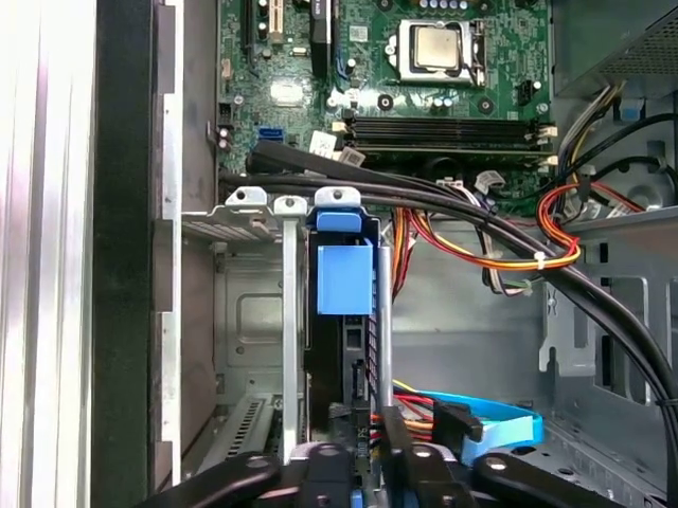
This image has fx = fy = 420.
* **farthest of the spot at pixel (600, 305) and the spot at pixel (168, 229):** The spot at pixel (600, 305)
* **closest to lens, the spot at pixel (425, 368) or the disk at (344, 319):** The disk at (344, 319)
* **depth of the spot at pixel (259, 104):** 29.9 centimeters
